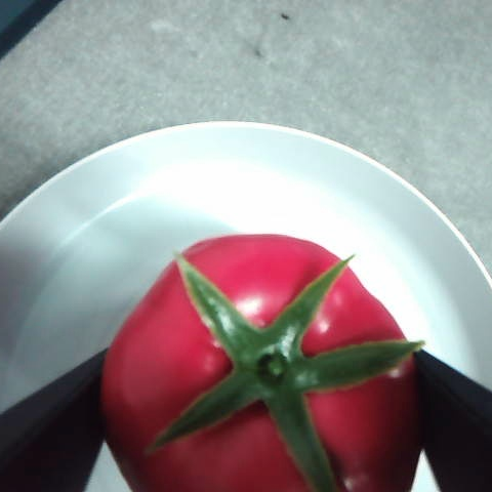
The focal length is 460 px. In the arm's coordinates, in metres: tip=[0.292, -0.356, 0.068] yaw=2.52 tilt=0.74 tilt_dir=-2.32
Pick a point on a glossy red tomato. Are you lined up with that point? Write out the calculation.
Glossy red tomato: pixel (164, 359)
Spot straight below the gripper: (265, 358)
Gap right in the picture ~ -0.023 m
Gap up in the picture ~ -0.004 m
Picture right, in the arm's axes = (cos(yaw), sin(yaw)) = (cos(2.52), sin(2.52)) = (-0.813, 0.582)
Picture up, in the arm's axes = (-sin(yaw), cos(yaw)) = (-0.582, -0.813)
Move = gap right * picture right + gap up * picture up = -0.023 * (-0.813, 0.582) + (-0.004) * (-0.582, -0.813) = (0.021, -0.010) m
Goal = tip + move = (0.292, -0.356) + (0.021, -0.010) = (0.313, -0.366) m
Length of the move = sqrt(0.021**2 + (-0.010)**2) = 0.023 m
Lined up (within 0.02 m)? 0.023 >= 0.02, so no
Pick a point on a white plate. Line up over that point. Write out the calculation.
White plate: pixel (43, 296)
Spot straight below the gripper: (265, 358)
Gap right in the picture ~ -0.069 m
Gap up in the picture ~ 0.024 m
Picture right, in the arm's axes = (cos(yaw), sin(yaw)) = (cos(2.52), sin(2.52)) = (-0.813, 0.582)
Picture up, in the arm's axes = (-sin(yaw), cos(yaw)) = (-0.582, -0.813)
Move = gap right * picture right + gap up * picture up = -0.069 * (-0.813, 0.582) + 0.024 * (-0.582, -0.813) = (0.042, -0.060) m
Goal = tip + move = (0.292, -0.356) + (0.042, -0.060) = (0.334, -0.416) m
Length of the move = sqrt(0.042**2 + (-0.060)**2) = 0.073 m
Lined up before moving (within 0.02 m)? 0.073 >= 0.02, so no
